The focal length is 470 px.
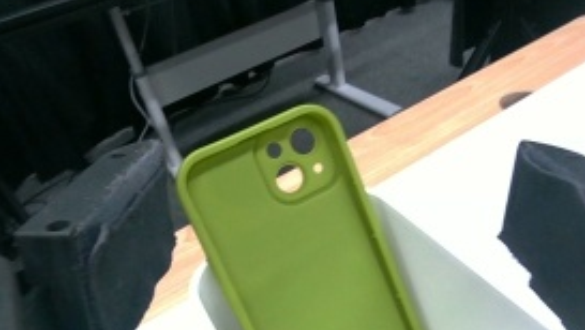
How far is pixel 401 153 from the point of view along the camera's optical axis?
439mm

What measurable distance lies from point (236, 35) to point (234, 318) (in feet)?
5.318

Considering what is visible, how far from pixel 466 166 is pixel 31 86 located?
1.772 meters

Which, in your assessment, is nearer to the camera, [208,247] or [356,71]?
[208,247]

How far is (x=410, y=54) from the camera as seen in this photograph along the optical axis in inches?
83.11

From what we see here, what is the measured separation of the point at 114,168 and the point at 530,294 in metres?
0.258

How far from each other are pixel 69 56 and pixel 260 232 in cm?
182.5

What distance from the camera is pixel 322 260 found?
0.210 meters

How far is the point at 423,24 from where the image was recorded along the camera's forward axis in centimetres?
238.5

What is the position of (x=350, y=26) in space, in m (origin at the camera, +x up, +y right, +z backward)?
(0.704, 0.298, -2.408)

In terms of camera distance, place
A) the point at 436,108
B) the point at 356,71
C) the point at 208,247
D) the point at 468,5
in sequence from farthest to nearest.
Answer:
the point at 356,71, the point at 468,5, the point at 436,108, the point at 208,247

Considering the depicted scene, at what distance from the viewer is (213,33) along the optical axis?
1972 mm

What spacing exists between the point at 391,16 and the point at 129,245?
2.686 meters

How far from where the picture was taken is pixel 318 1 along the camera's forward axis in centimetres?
175.1

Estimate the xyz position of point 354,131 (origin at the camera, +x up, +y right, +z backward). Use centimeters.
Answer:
(11.7, 22.3, -166.7)

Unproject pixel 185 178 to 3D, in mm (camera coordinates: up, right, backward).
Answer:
(-6, -42, -186)

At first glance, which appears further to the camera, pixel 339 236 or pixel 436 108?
pixel 436 108

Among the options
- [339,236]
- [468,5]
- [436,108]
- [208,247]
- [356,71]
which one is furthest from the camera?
[356,71]

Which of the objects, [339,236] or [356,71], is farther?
[356,71]

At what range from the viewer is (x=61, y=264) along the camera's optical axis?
0.069 meters

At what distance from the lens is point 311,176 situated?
210 mm

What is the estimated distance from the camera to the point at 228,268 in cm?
19.6
